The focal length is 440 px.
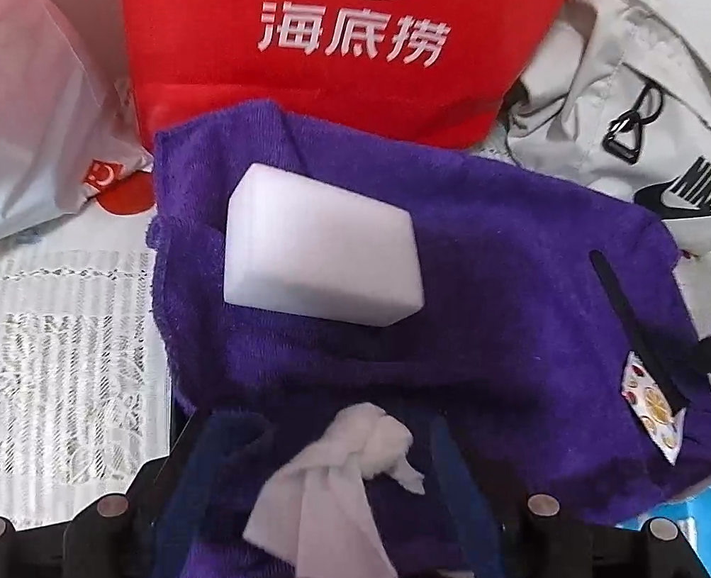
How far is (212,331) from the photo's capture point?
160mm

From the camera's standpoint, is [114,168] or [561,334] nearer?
[114,168]

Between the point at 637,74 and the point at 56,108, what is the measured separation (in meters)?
0.350

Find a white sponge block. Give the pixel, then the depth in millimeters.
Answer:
(320, 259), 165 millimeters

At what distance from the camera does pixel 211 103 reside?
20.9cm

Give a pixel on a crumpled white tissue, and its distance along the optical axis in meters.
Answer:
(340, 490), 0.139 meters

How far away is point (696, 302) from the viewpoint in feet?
1.067

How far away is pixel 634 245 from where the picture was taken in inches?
11.35

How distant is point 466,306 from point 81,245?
8.15 inches

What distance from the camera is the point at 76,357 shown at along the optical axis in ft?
0.548

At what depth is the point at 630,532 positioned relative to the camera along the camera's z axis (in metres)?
0.068

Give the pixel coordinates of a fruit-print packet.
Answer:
(653, 408)

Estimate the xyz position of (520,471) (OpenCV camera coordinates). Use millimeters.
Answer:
(82, 88, 189)

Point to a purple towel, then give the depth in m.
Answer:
(477, 271), 0.247 m

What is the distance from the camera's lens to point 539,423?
20.3cm

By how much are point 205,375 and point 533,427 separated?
160 mm

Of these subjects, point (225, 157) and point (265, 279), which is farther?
point (225, 157)

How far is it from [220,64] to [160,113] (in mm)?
45

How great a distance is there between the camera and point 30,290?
0.173 meters

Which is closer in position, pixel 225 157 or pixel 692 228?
pixel 225 157

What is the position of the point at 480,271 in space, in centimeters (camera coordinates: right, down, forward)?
(7.3, -1.1, 24.8)

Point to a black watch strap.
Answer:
[636,338]
